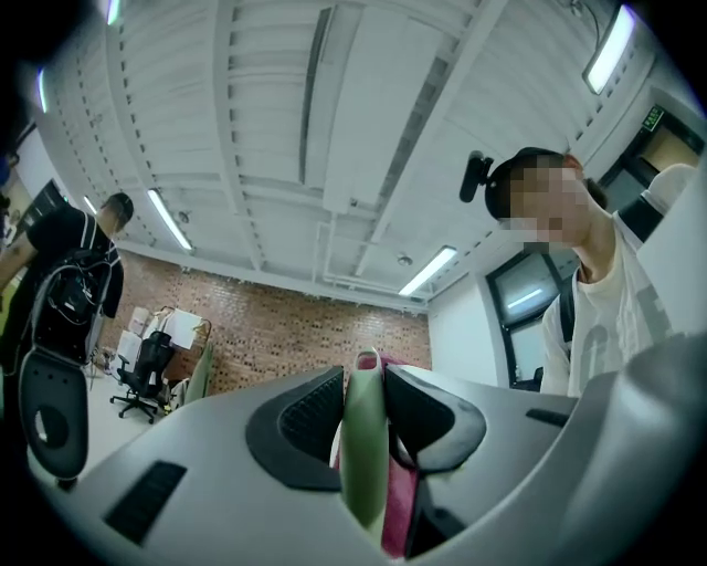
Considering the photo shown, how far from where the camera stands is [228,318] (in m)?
2.290

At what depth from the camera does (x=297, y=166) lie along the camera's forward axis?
146.7cm

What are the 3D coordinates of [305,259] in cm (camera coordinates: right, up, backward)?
(-92.6, 39.9, -275.5)

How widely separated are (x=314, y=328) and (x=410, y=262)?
181.9 centimetres

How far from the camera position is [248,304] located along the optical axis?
98.88 inches

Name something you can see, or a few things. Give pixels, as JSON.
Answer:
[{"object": "pale green toilet brush handle", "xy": [361, 454]}]

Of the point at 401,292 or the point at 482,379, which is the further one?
the point at 401,292

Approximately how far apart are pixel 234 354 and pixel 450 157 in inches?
145.85

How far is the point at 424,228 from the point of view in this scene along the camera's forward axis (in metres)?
2.067

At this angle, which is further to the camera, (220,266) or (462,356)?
(220,266)

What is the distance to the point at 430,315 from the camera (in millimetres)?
3216

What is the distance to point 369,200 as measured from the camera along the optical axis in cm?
143.8

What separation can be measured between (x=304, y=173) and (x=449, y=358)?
3203 mm

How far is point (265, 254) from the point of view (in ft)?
9.081

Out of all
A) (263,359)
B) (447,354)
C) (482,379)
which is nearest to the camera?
(482,379)

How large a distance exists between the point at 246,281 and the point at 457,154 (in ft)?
11.627

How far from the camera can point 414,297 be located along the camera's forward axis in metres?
3.421

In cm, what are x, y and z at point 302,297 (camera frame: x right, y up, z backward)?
(-101.7, -27.2, -284.8)
